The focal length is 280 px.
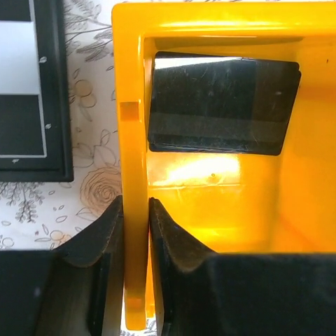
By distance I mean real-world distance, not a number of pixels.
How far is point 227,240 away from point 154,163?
82 millimetres

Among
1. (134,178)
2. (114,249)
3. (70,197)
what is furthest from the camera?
(70,197)

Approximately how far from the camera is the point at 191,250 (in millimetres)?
79

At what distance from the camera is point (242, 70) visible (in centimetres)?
15.7

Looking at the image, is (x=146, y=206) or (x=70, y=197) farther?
(x=70, y=197)

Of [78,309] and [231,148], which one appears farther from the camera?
[231,148]

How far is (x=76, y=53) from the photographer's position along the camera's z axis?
159mm

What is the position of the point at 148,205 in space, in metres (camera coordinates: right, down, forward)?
(-0.009, 0.017, 0.126)

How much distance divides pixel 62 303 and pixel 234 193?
0.175 m

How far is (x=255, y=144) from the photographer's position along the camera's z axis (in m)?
0.179

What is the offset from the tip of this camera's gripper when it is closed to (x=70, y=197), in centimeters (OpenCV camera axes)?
(-5.2, 0.2, 3.9)

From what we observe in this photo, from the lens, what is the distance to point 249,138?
0.177 metres

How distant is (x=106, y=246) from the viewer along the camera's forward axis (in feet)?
0.263

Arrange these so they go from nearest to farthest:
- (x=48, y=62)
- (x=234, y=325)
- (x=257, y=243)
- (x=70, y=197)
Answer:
(x=234, y=325)
(x=48, y=62)
(x=70, y=197)
(x=257, y=243)

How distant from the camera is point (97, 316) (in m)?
0.059

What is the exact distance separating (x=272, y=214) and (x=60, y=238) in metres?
0.156

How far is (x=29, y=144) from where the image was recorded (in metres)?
0.152

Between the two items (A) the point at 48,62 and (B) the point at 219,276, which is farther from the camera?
(A) the point at 48,62

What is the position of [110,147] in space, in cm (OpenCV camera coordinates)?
(-3.8, -1.4, 18.0)

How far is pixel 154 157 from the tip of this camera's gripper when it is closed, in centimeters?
4.3

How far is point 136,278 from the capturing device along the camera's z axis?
126 mm

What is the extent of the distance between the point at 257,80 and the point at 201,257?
0.123 metres

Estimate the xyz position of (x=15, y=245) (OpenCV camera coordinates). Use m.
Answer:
(-0.113, 0.058, 0.193)

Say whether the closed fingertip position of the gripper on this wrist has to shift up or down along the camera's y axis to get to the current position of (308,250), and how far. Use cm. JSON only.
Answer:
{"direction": "down", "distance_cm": 3.3}

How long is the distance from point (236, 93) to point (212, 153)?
43mm

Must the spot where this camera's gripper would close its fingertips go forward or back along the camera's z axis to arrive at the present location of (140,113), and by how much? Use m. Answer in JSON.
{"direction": "back", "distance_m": 0.048}

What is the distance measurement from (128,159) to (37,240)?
5.21 inches
